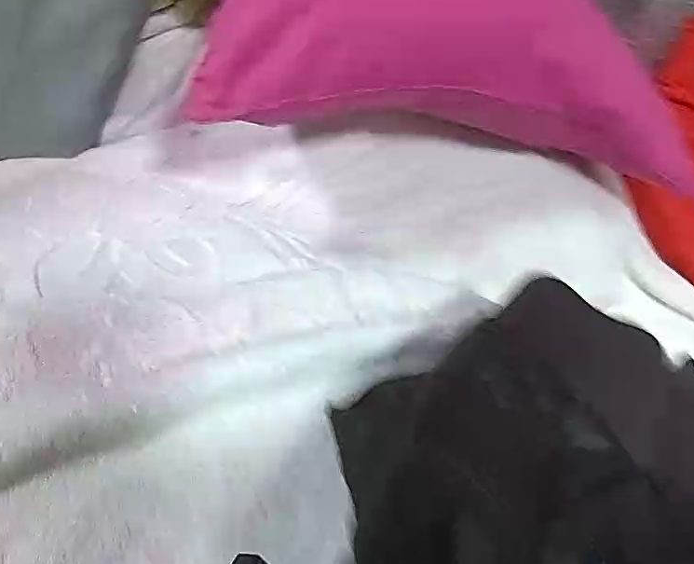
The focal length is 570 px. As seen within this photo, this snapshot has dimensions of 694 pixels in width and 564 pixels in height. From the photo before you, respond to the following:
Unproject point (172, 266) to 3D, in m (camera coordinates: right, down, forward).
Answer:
(-0.091, -0.011, 0.290)

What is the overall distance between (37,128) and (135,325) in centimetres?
16.3

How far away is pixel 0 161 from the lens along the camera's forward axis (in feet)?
0.990

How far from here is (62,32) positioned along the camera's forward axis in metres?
0.314

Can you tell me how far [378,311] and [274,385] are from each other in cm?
8.8

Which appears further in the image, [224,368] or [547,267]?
[547,267]

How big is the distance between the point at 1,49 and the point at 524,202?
37.9 cm

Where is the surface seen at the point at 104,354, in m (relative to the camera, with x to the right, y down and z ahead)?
(-0.106, 0.027, 0.232)

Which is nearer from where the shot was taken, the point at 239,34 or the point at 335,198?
the point at 239,34

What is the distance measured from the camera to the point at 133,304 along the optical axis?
26.0cm

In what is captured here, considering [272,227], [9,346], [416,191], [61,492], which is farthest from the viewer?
[416,191]

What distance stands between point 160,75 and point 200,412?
0.245 meters

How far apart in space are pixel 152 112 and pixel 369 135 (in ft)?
0.504

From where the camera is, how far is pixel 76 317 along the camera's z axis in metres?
0.242

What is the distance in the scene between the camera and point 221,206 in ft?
1.136

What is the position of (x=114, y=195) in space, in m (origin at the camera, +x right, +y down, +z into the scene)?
(-0.138, -0.056, 0.318)

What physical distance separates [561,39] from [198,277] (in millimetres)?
255

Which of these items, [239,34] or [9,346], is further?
[239,34]

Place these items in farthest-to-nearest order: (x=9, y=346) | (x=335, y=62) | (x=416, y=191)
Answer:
(x=416, y=191)
(x=335, y=62)
(x=9, y=346)

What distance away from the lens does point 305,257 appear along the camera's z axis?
0.334 m

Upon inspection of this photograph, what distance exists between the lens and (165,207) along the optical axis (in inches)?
12.83

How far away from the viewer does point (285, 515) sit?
207 millimetres

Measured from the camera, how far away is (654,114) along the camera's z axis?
370mm
